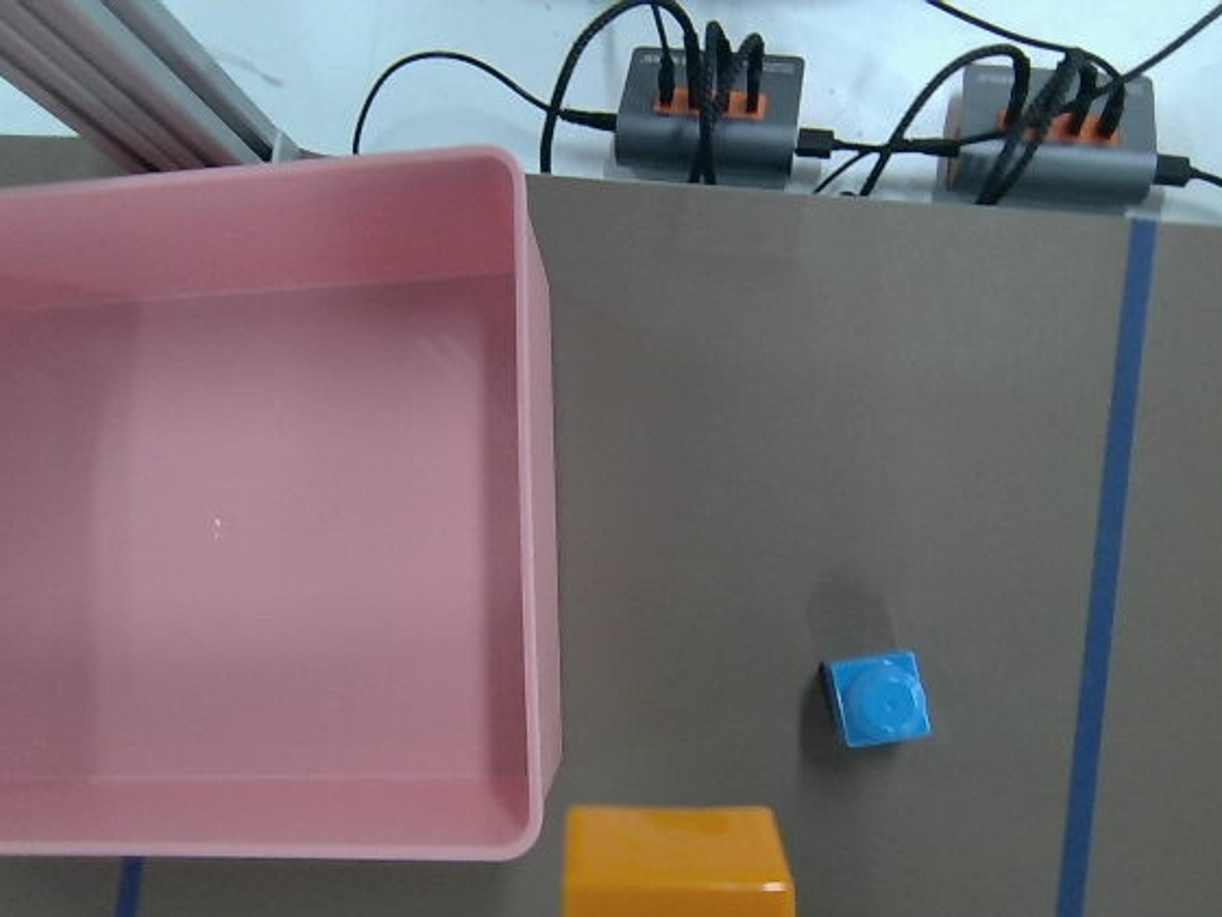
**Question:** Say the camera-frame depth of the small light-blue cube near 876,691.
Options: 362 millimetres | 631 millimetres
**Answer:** 362 millimetres

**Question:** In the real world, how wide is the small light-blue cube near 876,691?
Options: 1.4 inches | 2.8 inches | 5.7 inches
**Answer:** 1.4 inches

